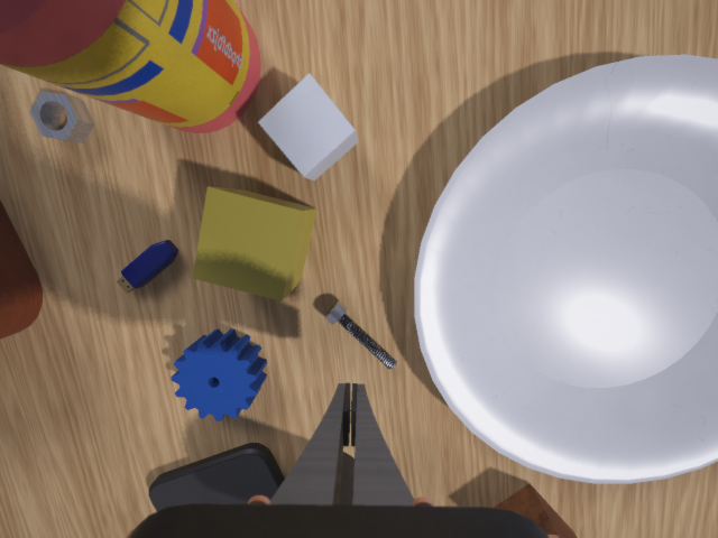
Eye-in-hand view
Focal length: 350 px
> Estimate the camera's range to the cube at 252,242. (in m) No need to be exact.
roughly 0.14m
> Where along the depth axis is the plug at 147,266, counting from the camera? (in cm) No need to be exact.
roughly 17cm
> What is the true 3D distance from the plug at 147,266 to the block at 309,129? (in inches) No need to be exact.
roughly 4in
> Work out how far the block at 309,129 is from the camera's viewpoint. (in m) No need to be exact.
roughly 0.14m
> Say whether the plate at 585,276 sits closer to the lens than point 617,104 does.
no
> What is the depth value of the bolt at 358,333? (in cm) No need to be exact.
roughly 17cm
